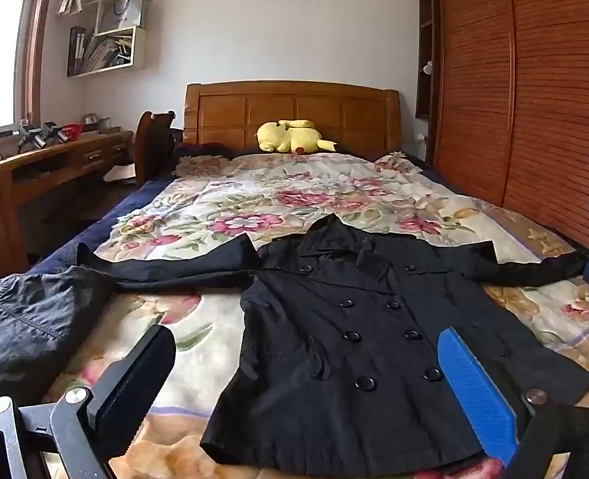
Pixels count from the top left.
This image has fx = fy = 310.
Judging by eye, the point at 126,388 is 7.4 cm from the camera.
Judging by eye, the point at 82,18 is 140.3 cm from the camera.
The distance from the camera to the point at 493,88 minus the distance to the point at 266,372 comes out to 74.8 cm.
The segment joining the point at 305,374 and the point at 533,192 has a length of 112.7 cm.
